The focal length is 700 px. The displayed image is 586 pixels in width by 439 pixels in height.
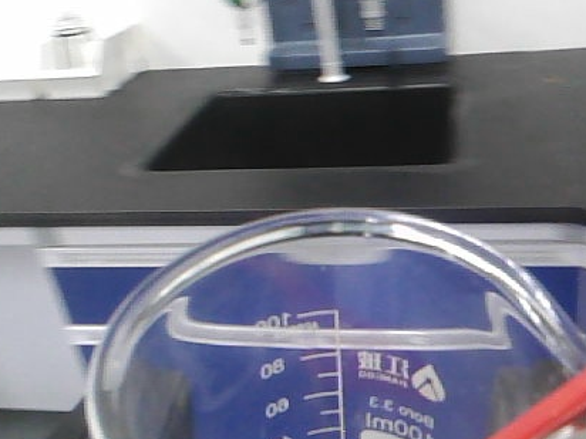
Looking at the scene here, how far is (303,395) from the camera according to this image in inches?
5.30

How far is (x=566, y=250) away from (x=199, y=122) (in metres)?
0.764

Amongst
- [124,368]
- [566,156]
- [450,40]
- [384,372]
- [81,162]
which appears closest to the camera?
[124,368]

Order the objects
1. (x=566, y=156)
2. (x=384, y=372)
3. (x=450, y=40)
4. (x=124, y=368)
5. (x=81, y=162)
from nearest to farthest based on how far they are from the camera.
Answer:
(x=124, y=368) < (x=384, y=372) < (x=566, y=156) < (x=81, y=162) < (x=450, y=40)

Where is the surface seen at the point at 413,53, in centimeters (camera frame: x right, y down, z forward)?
(26.3, -36.5, 153.6)

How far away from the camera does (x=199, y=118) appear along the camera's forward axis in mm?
1387

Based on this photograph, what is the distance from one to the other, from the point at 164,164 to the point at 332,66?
47.9 centimetres

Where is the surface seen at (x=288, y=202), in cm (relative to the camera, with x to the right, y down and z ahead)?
(-0.7, -2.4, 97.4)

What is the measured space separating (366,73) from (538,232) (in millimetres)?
724

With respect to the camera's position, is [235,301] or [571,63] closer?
[235,301]

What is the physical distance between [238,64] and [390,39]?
36.2 centimetres

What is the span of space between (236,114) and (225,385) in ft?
4.472

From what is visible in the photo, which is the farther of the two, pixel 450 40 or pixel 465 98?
pixel 450 40

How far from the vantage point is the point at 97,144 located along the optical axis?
1298mm

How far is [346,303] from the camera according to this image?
0.432 feet

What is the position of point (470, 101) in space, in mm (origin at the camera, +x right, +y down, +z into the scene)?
(316, -211, 1244)

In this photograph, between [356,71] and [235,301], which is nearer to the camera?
[235,301]

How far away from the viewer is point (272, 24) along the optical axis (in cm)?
156.2

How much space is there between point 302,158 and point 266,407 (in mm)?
1338

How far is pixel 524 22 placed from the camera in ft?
4.873

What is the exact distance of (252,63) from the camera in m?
1.651

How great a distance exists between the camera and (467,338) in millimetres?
121

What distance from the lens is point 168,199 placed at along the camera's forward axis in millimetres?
1045
